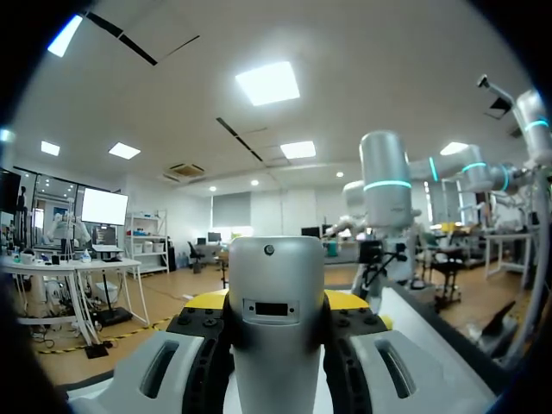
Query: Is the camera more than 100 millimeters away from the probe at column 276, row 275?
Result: Nope.
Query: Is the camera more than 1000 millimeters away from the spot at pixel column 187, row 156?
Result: Yep.
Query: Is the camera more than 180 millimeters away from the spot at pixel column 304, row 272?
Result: Nope.
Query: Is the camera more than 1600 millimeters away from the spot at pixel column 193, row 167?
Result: Yep.
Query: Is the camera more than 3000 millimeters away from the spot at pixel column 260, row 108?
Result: Nope.
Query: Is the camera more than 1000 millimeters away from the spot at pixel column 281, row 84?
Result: Yep.
